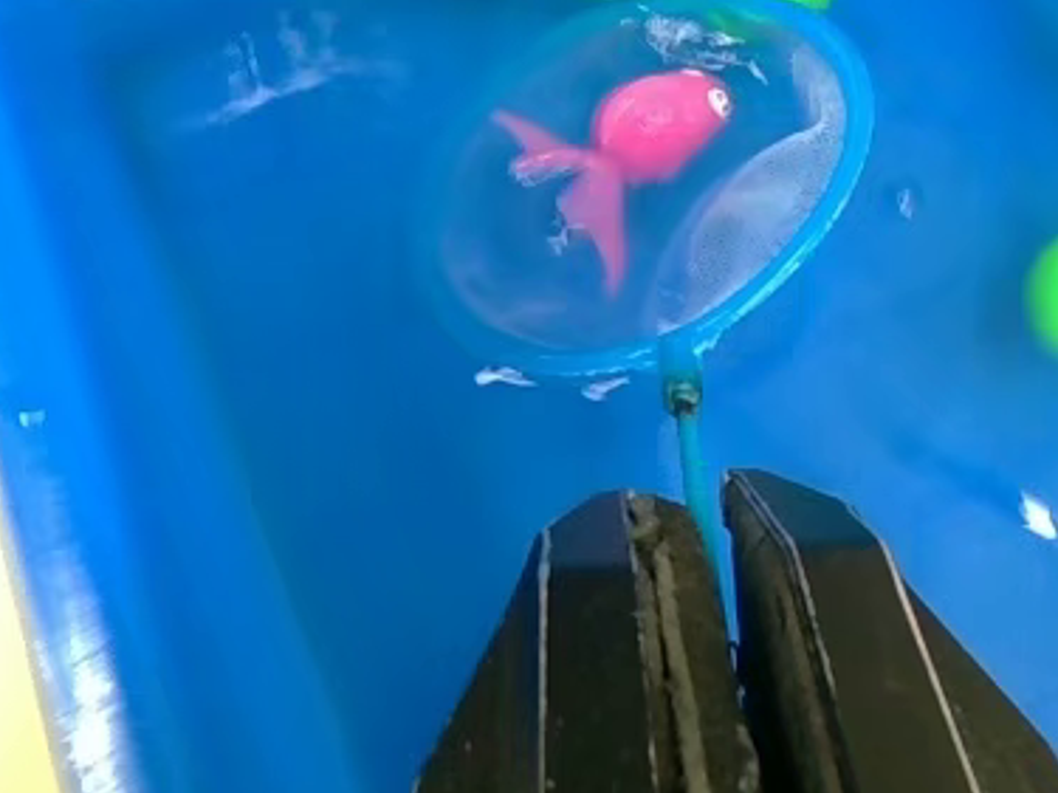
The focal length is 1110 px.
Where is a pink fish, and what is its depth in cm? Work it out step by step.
Pixel: (630, 142)
Opposite edges: (558, 200), (711, 80)
Span in the image = sqrt((711 - 558)^2 + (200 - 80)^2) = 194 px
True span ≈ 3.0 cm
Depth = focal length * true span / span in the image = 1110 * 3.0 / 194 = 17.2 cm
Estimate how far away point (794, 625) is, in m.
0.069
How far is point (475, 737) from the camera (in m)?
0.063
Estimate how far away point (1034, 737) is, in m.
0.064
